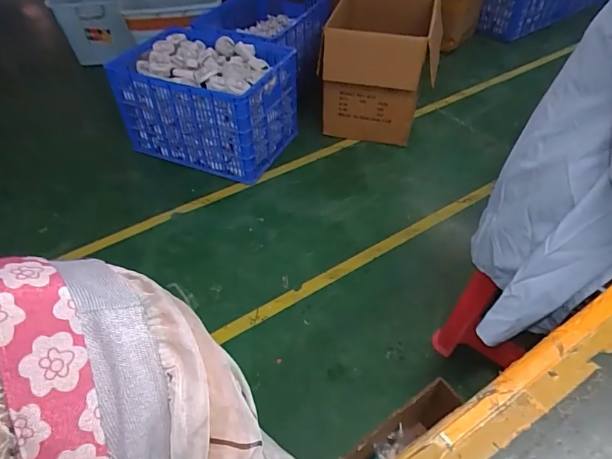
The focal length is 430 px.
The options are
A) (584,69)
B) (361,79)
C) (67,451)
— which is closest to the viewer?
(67,451)

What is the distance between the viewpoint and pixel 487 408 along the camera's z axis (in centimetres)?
42.0

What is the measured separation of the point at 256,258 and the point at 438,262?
0.622 m

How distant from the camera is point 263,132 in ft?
5.653

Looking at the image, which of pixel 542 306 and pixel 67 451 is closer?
pixel 67 451

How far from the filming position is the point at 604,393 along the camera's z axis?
16.93 inches

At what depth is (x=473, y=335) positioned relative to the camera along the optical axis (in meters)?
1.166

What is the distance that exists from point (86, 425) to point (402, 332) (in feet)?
3.901

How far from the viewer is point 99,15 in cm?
229.4

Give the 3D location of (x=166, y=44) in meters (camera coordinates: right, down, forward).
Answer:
(-0.591, -0.783, 1.827)

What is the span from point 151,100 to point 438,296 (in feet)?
4.278

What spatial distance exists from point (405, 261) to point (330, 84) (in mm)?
859

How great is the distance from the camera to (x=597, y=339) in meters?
0.469

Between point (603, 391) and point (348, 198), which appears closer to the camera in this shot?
point (603, 391)

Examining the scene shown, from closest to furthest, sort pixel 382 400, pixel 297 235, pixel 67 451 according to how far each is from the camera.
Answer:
pixel 67 451 → pixel 382 400 → pixel 297 235

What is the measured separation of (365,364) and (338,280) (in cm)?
31.1

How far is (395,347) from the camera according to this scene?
4.082 ft

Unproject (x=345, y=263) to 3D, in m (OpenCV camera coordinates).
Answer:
(0.136, 0.118, 1.483)

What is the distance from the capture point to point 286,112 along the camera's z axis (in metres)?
1.904

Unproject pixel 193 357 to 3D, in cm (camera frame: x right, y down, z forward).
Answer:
(-5.0, 5.7, 19.3)

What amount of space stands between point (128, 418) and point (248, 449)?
0.065 meters

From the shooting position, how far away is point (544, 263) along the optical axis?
0.731 m

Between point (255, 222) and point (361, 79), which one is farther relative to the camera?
point (361, 79)
